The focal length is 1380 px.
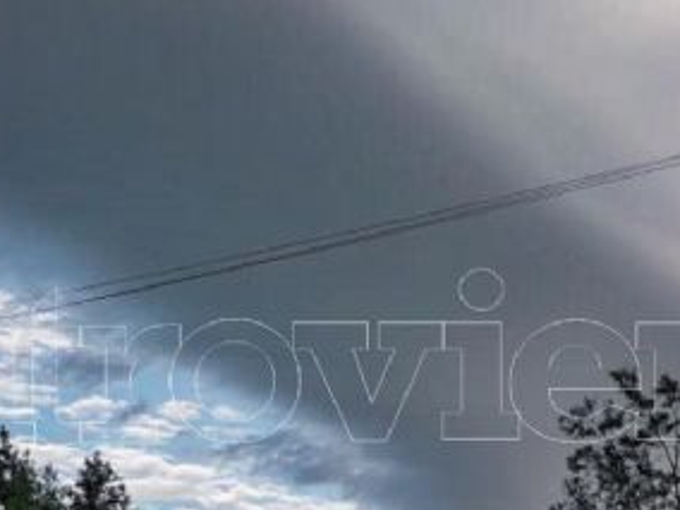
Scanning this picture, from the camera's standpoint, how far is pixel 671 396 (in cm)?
4272

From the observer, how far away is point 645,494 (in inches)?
1657

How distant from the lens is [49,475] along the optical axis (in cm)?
3374

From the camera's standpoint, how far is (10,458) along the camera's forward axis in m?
39.5
